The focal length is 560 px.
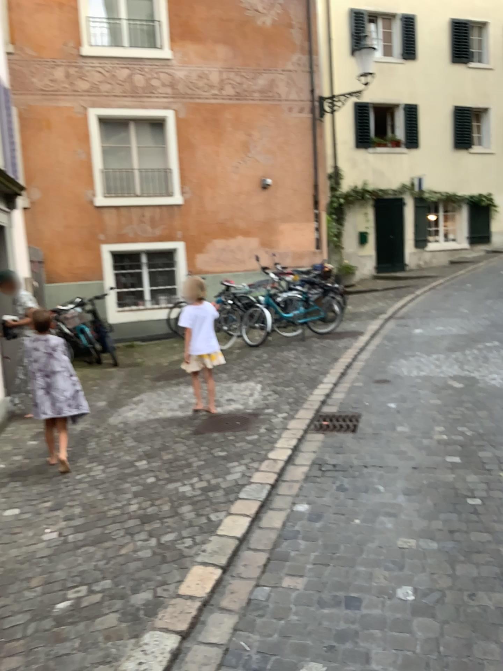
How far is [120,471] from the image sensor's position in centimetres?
405

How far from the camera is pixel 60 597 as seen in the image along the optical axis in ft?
8.37

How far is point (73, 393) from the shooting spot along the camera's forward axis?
14.5 ft

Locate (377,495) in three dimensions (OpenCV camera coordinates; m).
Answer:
(0.73, 0.95, 3.30)

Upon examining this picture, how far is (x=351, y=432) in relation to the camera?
172 inches

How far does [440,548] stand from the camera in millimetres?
2711

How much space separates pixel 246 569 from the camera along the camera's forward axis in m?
2.67

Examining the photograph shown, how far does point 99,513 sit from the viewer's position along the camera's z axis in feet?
11.1

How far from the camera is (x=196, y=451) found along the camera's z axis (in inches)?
168

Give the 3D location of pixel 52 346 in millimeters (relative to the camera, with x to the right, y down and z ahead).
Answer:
(-1527, 95, 4301)

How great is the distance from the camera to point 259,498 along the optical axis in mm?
3361

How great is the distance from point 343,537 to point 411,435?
5.04 feet

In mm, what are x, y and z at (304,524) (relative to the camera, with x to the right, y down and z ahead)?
(277, 1027, 3037)

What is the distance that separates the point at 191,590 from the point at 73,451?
2.55 meters

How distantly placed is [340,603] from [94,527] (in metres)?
1.52

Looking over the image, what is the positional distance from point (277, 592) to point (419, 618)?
23.5 inches
